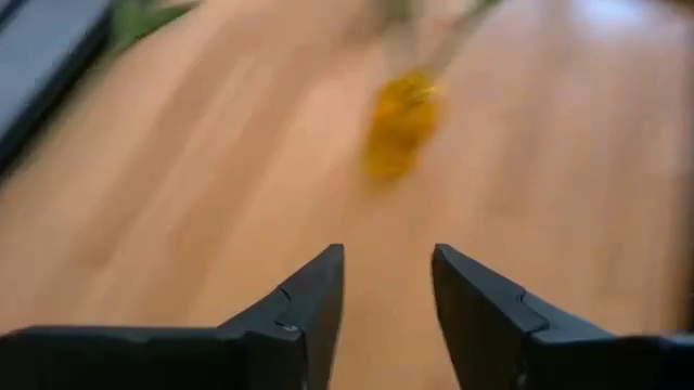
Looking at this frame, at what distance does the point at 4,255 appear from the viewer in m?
0.337

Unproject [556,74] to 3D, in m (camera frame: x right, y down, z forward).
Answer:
(0.269, -0.162, 0.453)

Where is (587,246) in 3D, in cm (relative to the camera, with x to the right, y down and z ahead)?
(26.5, 5.4, 39.0)

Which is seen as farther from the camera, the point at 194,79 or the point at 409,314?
the point at 194,79

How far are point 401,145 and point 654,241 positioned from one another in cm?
31.8

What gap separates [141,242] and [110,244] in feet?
0.099

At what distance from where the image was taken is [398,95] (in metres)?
0.319

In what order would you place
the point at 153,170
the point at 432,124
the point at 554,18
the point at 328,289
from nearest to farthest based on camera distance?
1. the point at 328,289
2. the point at 432,124
3. the point at 153,170
4. the point at 554,18

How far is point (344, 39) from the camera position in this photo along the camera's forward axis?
43.9 cm

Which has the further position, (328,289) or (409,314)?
(409,314)

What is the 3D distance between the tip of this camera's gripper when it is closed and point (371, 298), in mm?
259

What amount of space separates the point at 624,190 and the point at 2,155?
68.8 cm

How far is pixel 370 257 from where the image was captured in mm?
366

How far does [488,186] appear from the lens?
1.308ft

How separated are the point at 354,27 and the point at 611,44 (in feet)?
1.169

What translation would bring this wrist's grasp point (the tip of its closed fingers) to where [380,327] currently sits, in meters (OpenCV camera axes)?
(0.019, 0.109, 0.238)

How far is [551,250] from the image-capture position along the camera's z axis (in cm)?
38.4

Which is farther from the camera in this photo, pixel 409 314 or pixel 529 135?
pixel 529 135

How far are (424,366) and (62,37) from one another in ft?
1.763

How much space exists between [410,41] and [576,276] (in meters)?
0.339

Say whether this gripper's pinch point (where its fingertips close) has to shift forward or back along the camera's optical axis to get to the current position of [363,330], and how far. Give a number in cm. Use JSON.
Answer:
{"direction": "forward", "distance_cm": 23.6}

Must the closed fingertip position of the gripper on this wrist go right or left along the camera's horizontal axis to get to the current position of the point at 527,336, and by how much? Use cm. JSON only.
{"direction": "right", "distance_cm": 1.8}

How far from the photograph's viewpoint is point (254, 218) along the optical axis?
367mm

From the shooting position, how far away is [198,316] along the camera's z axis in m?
0.338

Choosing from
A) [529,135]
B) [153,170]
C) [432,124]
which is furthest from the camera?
[529,135]

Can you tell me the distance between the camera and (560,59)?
46.1 cm

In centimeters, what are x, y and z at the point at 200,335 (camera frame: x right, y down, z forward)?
(-1.5, 1.4, 3.5)
